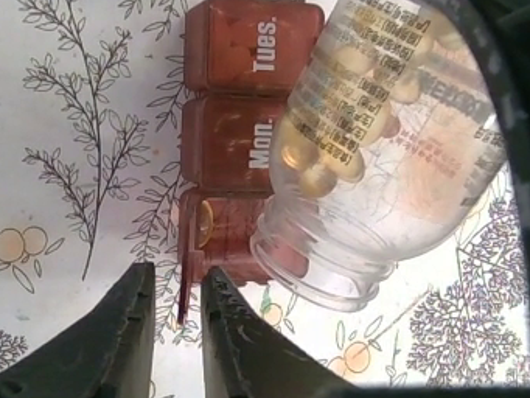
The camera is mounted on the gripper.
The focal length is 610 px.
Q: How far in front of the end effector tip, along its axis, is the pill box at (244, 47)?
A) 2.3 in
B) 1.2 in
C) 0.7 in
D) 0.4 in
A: A) 2.3 in
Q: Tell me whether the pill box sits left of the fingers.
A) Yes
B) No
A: B) No
